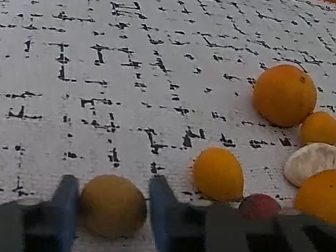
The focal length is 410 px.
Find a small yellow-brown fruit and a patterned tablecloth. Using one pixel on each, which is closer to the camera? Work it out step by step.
Small yellow-brown fruit: at (113, 205), depth: about 15.0 cm
Patterned tablecloth: at (38, 52), depth: about 25.5 cm
Comparison: 15.0 < 25.5
Answer: small yellow-brown fruit
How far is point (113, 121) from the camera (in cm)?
21.4
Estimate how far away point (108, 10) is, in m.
0.329
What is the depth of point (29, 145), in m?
0.187
